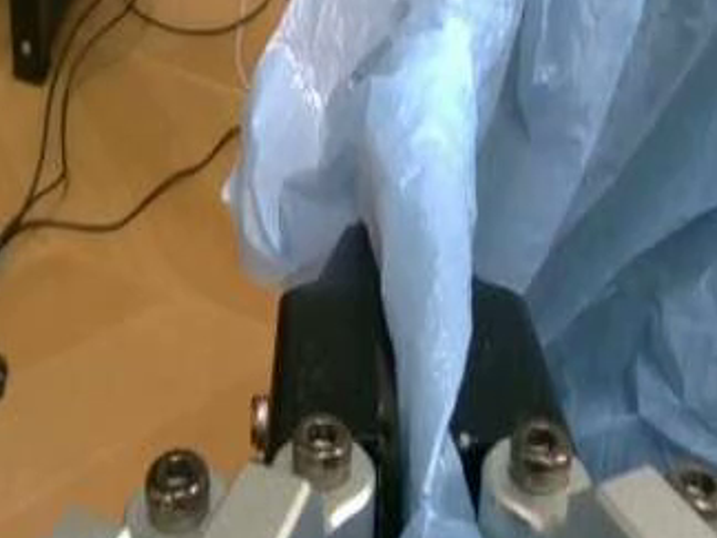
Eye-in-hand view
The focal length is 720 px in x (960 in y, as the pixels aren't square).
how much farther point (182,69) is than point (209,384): 31.8 centimeters
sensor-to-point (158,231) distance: 114.7 centimeters
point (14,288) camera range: 102.1 centimeters
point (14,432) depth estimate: 91.8 centimeters
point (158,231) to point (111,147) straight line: 16.0 centimeters
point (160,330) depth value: 105.6 centimeters
